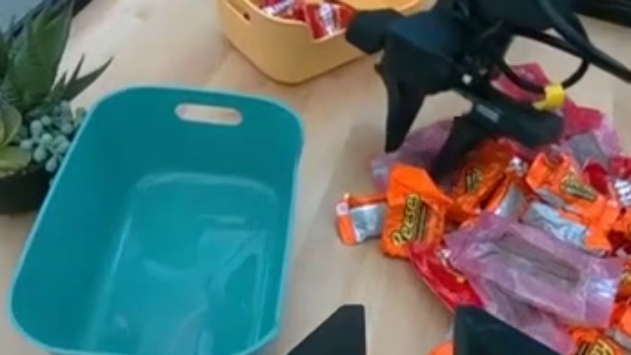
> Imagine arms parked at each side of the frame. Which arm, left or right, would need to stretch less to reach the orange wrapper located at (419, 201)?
right
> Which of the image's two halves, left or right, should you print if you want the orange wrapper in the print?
right
